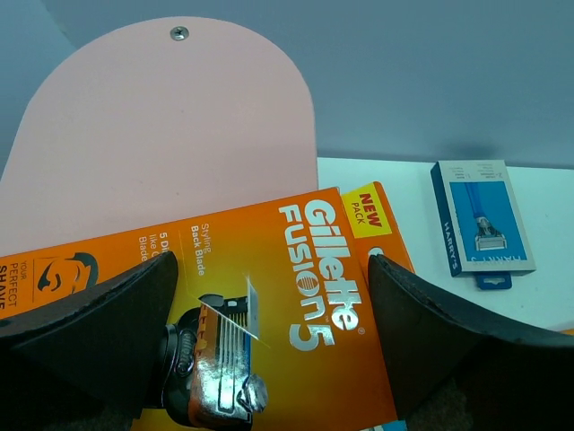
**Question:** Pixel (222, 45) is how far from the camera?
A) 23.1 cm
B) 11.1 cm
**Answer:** A

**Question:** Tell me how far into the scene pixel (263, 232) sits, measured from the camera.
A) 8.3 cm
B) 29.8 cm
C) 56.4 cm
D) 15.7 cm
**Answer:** D

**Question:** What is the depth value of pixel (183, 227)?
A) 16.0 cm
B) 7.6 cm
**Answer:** A

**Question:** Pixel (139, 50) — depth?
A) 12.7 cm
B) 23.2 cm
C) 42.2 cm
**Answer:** B

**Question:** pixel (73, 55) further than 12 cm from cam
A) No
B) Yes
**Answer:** B

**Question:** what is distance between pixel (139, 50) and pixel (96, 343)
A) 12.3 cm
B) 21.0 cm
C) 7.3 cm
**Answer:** B

